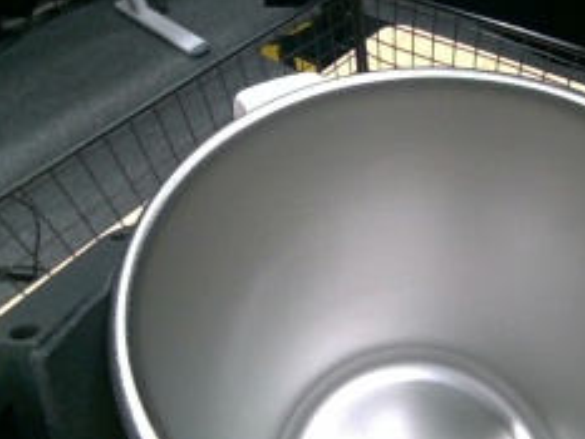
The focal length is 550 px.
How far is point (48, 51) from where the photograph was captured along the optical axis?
6.636 feet

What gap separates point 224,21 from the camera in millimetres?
2016

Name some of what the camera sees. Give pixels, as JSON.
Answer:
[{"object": "cup", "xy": [468, 302]}]

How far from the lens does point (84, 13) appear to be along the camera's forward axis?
85.66 inches

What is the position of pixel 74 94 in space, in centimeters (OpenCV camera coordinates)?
(-66.2, -38.8, 181.2)

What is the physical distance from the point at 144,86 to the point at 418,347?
1802mm

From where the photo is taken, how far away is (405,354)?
0.342 feet

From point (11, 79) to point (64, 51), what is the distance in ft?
0.635

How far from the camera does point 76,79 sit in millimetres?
1871

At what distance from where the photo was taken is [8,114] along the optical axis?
1.790 metres

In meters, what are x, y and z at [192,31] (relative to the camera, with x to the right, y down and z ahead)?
(-0.344, -0.664, 2.000)

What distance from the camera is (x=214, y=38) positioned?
1942mm

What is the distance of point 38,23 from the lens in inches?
85.39
